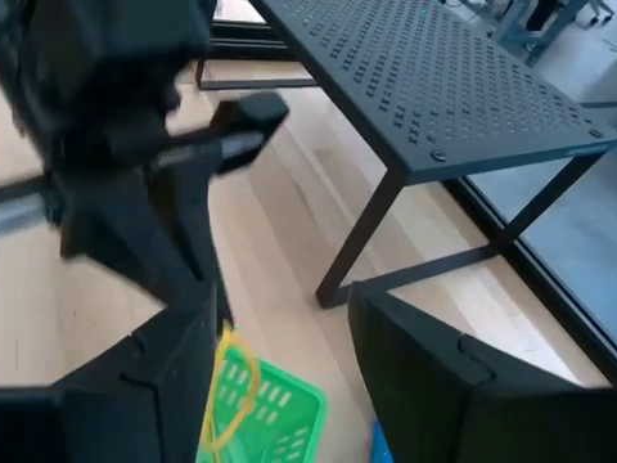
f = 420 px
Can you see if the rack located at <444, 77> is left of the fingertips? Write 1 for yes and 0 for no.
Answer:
0
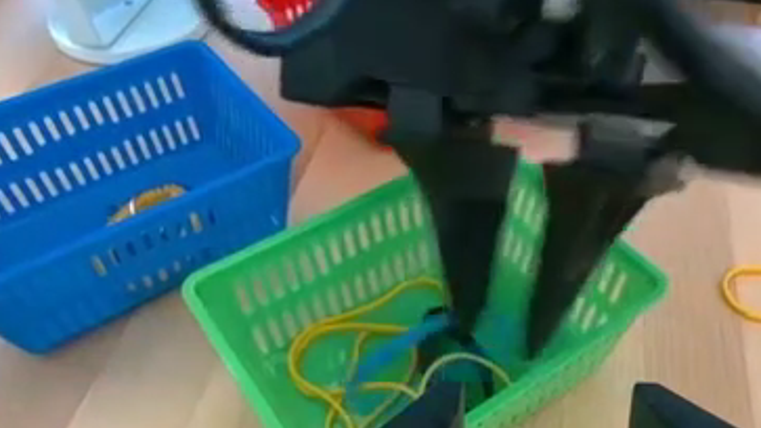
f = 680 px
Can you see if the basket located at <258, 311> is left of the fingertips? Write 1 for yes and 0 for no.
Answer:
1
